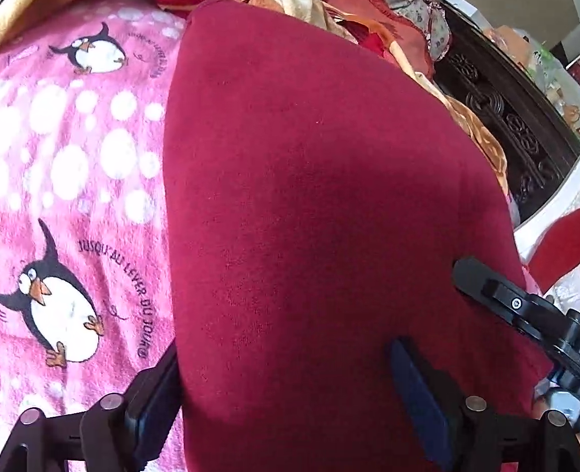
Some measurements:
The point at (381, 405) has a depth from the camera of 9.7 cm.
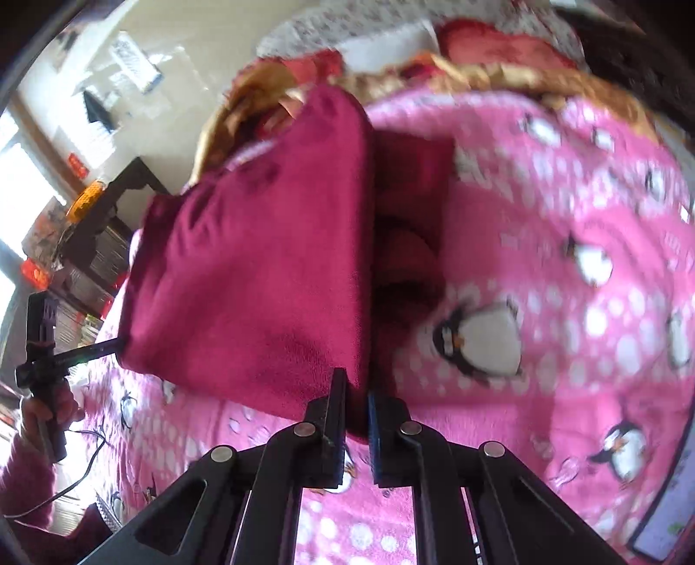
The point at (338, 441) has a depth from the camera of 7.3 cm.
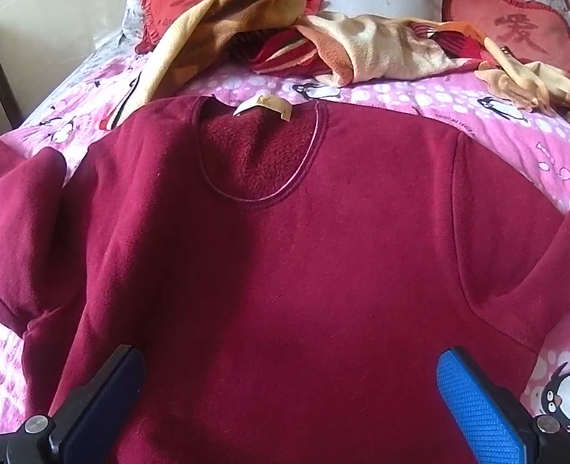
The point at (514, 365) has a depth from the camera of 14.9 cm.
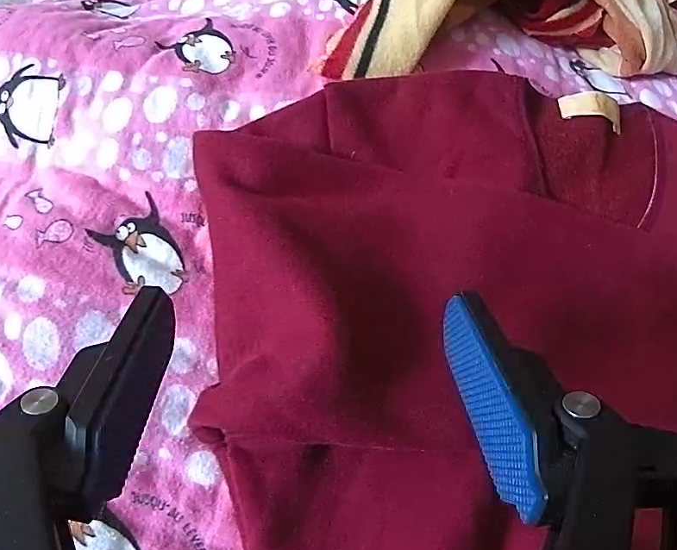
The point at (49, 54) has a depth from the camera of 26.4 cm.
